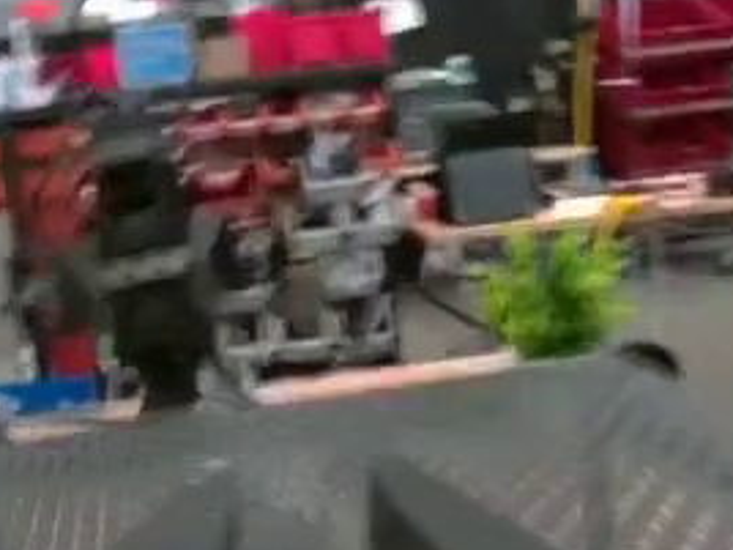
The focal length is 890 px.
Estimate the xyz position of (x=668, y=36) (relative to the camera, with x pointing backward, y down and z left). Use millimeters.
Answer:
(-3967, -965, -1205)

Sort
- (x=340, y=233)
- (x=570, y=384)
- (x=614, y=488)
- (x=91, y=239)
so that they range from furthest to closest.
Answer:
1. (x=340, y=233)
2. (x=91, y=239)
3. (x=570, y=384)
4. (x=614, y=488)

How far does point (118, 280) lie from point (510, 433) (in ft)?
1.060

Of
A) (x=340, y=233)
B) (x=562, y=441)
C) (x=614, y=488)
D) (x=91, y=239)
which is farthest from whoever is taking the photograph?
(x=340, y=233)

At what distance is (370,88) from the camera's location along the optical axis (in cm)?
240.8

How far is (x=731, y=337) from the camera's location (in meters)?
3.694

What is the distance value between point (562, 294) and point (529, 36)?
4.128 meters

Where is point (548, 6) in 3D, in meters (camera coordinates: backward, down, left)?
(-4.630, -1.297, -0.852)

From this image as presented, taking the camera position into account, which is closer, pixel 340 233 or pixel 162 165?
pixel 162 165

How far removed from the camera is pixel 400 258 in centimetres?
257.8

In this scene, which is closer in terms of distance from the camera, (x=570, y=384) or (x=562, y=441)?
(x=562, y=441)

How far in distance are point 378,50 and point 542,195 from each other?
622 millimetres

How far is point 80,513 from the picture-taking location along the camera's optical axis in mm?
293

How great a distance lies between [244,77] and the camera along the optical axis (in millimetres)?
2304

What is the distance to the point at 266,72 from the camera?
91.80 inches

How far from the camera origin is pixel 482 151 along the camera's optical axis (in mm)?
2522

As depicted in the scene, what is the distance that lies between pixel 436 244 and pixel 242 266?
184.7 cm

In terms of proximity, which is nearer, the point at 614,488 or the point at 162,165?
the point at 614,488

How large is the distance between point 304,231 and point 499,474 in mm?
2102

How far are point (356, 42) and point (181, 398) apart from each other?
1.812 metres

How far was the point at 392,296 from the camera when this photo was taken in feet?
8.209

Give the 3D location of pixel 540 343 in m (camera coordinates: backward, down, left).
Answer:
(-0.725, 0.055, -0.132)

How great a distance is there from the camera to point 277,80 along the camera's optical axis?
7.599 feet
